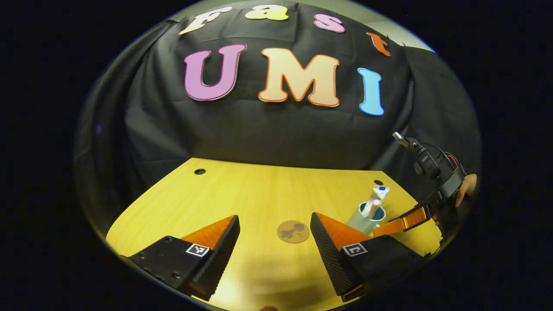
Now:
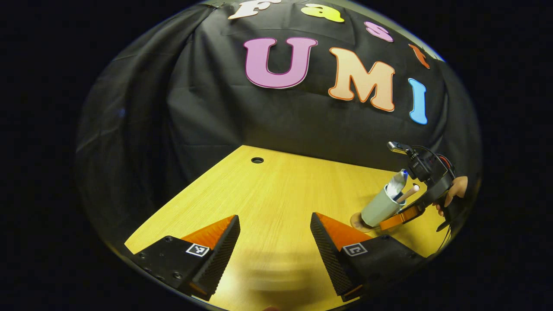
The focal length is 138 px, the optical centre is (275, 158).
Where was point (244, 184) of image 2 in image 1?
[181, 195]
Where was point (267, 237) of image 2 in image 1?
hidden
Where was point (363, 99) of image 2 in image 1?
[298, 98]
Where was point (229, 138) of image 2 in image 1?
[179, 152]
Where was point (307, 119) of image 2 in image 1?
[242, 126]
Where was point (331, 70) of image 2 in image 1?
[263, 73]
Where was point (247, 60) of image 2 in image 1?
[186, 75]
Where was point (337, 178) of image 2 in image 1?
[276, 183]
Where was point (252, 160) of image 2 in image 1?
[195, 171]
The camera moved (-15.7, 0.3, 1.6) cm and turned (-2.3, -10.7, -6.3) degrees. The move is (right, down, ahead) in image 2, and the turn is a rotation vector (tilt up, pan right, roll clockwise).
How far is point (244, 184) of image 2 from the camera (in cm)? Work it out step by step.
Same point in image 1: (181, 195)
Lens distortion: too large to triangulate
Depth by eye ≈ 40.7 cm
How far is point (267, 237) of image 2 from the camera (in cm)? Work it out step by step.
Same point in image 1: hidden, so can't triangulate
Depth by eye ≈ 24.3 cm
